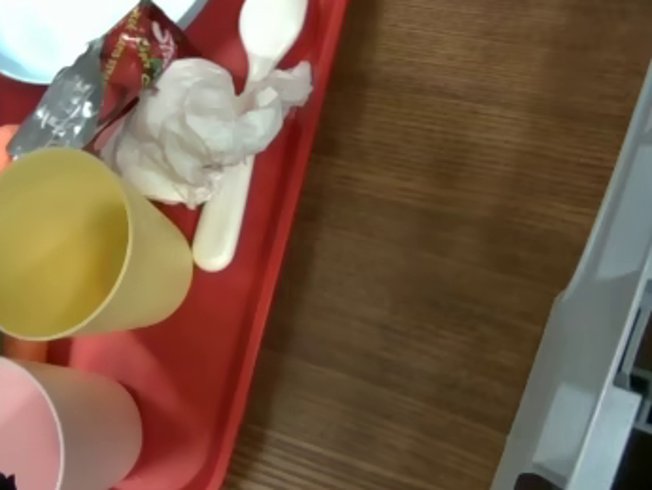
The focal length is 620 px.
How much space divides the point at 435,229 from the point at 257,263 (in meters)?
0.082

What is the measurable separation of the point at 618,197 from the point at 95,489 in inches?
8.90

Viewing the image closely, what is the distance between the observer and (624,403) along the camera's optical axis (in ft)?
0.528

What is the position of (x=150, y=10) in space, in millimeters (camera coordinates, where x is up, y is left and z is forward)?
(105, 79, 273)

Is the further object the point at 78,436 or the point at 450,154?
the point at 450,154

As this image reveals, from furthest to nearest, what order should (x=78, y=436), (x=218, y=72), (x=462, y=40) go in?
(x=462, y=40) → (x=218, y=72) → (x=78, y=436)

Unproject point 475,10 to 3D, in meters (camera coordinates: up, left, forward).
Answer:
(0.107, -0.067, 0.294)

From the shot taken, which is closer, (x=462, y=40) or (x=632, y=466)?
(x=632, y=466)

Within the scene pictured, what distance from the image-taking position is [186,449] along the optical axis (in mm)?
282

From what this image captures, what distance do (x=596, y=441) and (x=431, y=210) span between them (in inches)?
5.49

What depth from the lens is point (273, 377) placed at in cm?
28.3

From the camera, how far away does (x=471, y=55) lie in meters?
0.291

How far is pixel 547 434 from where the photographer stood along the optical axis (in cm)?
20.2

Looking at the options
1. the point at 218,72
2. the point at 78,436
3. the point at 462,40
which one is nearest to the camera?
the point at 78,436

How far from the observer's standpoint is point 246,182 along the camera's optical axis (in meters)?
0.292

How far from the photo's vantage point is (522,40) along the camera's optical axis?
288mm

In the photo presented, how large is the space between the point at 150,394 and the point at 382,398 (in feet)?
0.370

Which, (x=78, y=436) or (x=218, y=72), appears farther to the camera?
(x=218, y=72)

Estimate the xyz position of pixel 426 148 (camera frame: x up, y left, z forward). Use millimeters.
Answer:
(43, -44, 287)

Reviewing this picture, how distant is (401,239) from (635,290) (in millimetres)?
126

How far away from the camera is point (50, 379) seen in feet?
0.752

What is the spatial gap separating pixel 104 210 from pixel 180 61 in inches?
3.01

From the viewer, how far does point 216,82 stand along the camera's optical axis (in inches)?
10.34
